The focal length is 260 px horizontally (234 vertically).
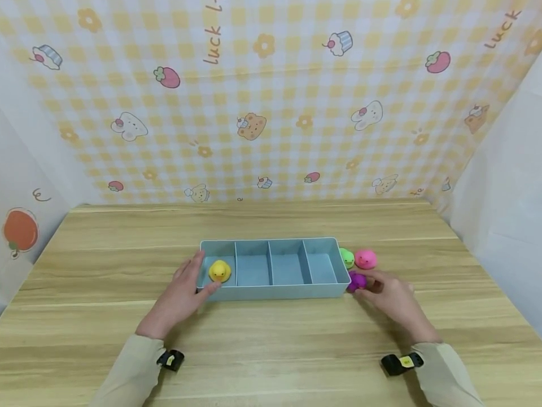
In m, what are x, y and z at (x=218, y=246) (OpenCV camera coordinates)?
(-0.118, 0.109, 0.584)

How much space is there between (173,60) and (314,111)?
0.292 meters

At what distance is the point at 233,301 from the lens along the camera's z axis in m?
0.516

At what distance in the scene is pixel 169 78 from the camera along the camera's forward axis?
467 millimetres

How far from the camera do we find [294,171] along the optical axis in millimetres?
677

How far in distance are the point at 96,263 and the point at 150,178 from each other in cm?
24.8

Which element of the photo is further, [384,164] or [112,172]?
[384,164]

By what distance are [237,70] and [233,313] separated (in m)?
0.505

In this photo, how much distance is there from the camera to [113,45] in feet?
1.369

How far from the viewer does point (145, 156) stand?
589 mm

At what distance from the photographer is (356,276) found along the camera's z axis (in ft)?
1.770

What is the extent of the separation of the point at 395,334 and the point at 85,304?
587 mm

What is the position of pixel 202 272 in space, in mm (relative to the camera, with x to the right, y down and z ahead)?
(-147, 164, 554)

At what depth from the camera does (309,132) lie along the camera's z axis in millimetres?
597

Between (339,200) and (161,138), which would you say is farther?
(339,200)

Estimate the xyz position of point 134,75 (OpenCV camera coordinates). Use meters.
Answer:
(-0.247, -0.256, 0.457)

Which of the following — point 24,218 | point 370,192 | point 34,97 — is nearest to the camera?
point 34,97

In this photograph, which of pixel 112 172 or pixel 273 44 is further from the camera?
pixel 112 172

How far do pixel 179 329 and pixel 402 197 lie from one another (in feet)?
2.245

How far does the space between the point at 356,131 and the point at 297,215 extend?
0.271 metres

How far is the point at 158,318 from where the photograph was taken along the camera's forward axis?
1.302 ft

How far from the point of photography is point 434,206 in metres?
0.760

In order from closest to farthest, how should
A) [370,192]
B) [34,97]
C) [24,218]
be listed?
[34,97] → [24,218] → [370,192]
